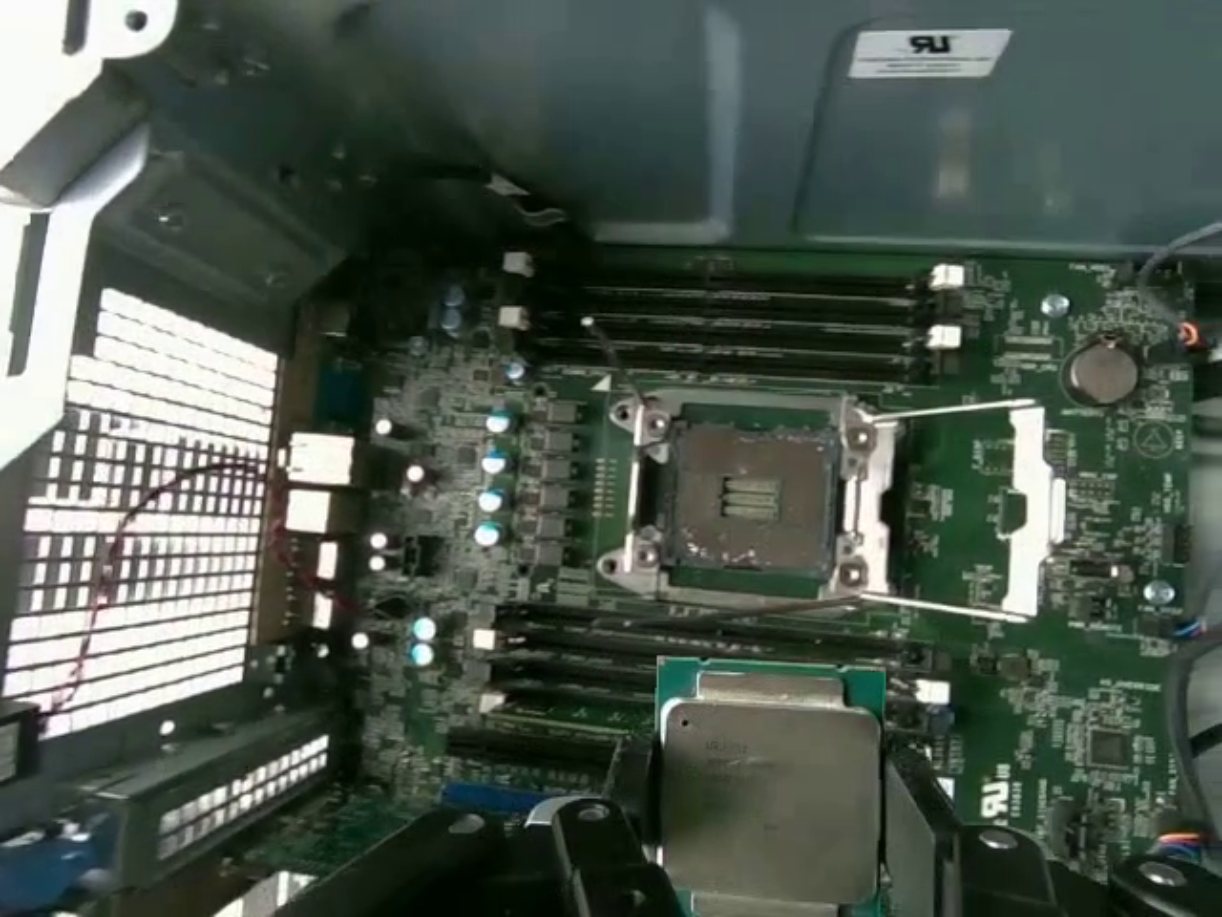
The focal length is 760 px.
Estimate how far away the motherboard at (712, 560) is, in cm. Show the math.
True size ≈ 27.9 cm
Edges: (357, 559), (1184, 563)
Size in pixels = √((1184 − 357)² + (563 − 559)²) = 827 px
Distance from the camera = focal length × true size / size in pixels = 760 × 27.9 / 827 = 25.6 cm
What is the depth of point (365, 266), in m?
0.281
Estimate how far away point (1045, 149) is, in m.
0.194
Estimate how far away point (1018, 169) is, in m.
0.205
